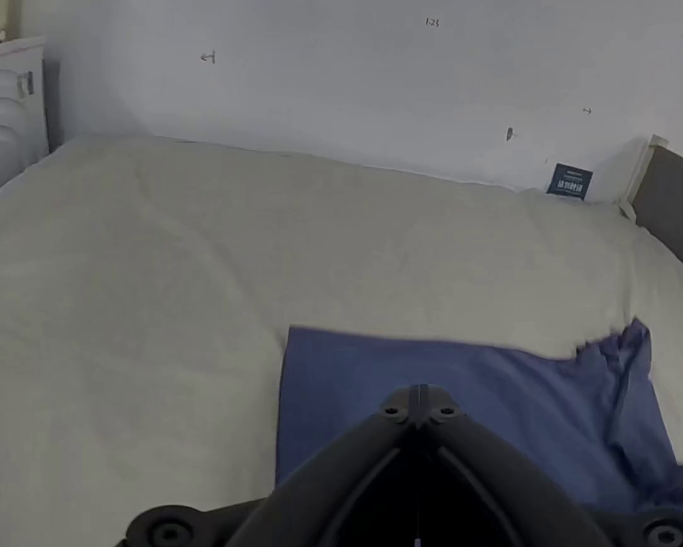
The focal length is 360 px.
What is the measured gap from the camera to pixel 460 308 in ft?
1.808

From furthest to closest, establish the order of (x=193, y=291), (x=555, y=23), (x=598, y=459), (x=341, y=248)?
(x=555, y=23)
(x=341, y=248)
(x=193, y=291)
(x=598, y=459)

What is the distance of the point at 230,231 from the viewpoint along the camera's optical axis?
2.080 feet

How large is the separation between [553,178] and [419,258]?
0.815m

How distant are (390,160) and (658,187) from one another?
967 mm

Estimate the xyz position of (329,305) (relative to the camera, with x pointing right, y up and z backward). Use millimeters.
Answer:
(-17, -46, -521)

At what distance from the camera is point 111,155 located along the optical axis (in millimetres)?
826

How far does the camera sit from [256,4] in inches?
32.25

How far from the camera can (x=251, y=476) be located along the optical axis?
32.0 centimetres

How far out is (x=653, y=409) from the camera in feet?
1.209

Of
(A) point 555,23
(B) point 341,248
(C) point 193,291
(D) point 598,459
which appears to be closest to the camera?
(D) point 598,459

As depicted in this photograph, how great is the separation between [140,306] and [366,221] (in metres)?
0.462

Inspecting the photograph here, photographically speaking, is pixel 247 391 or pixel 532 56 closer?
pixel 247 391

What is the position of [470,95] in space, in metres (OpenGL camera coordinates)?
(0.381, 0.542, -0.949)

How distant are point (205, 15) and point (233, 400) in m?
1.028

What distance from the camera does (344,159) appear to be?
108.8 cm

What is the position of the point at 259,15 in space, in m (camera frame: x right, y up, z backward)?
(-0.269, 0.714, -0.838)

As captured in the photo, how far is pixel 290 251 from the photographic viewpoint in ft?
2.017

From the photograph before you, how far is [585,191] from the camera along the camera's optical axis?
3.657ft

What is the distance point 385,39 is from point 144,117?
2.658 ft

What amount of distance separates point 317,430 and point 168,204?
21.10 inches

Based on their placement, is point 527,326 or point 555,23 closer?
point 527,326

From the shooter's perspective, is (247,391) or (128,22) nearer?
(247,391)
